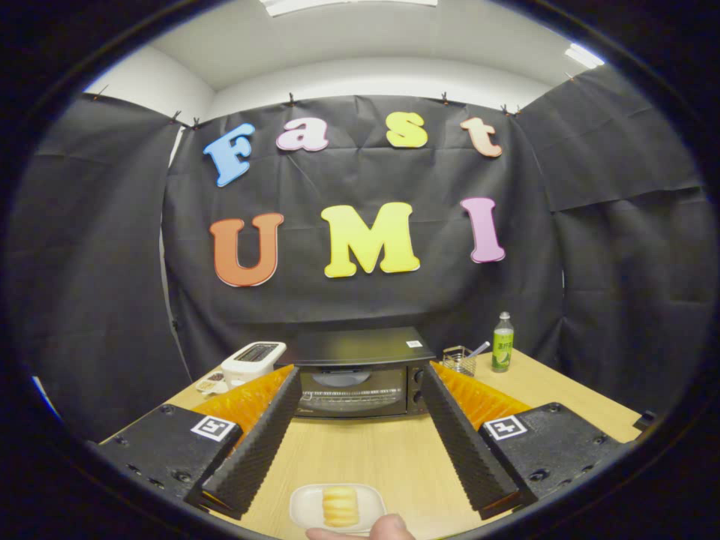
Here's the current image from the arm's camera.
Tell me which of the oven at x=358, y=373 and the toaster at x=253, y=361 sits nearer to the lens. It looks like the oven is nearer.
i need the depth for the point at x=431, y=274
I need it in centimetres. Close to 87.7 centimetres.
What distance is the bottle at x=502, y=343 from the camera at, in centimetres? 56.7 centimetres from the camera.
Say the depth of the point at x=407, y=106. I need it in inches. That's 37.4 inches.
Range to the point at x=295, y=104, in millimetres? About 919 millimetres from the camera.
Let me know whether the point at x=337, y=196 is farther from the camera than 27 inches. yes
